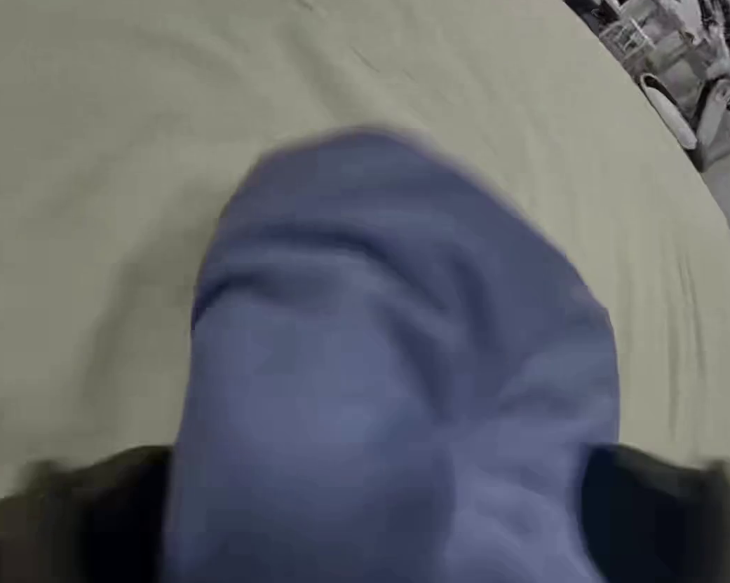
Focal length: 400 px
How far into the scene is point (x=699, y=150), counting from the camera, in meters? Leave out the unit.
1.860

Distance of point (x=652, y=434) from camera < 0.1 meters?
No

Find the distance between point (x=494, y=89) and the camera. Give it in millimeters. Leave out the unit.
293

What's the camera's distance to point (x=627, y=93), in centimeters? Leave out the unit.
61.8

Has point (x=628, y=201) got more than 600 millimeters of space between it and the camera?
No

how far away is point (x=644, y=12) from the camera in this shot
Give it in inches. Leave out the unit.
101.7

